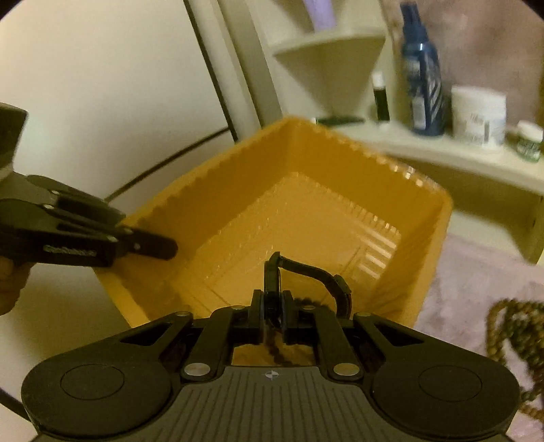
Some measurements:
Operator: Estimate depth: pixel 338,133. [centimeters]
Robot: 27.0
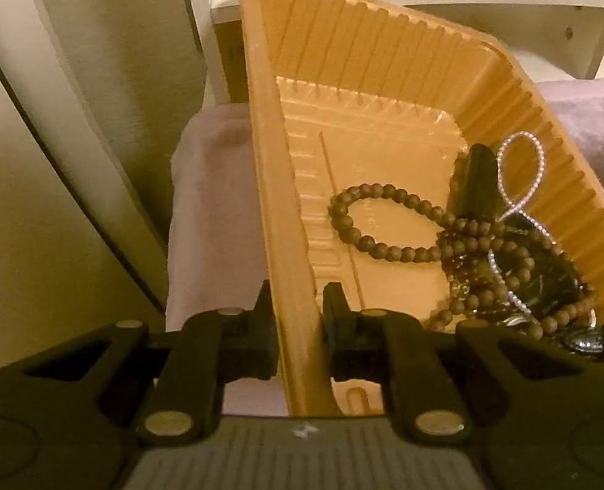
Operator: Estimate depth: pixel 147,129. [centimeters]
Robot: 51.4
